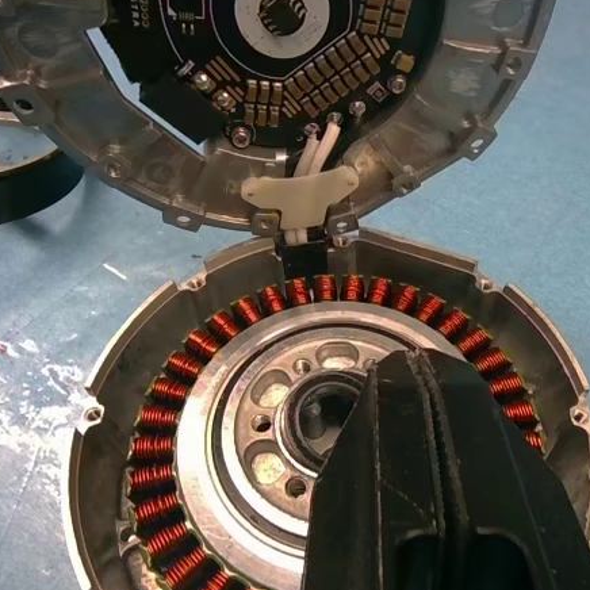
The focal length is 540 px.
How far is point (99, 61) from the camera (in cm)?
8.8
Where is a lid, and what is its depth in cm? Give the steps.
Location: (405, 71)
Edge pixels: (14, 108), (505, 108)
Span in pixels = 505 - 14 = 491 px
Actual span ≈ 9.1 cm
Depth = focal length × actual span / span in pixels = 540 × 9.1 / 491 = 10.0 cm
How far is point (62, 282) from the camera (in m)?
0.16
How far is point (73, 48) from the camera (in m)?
0.09
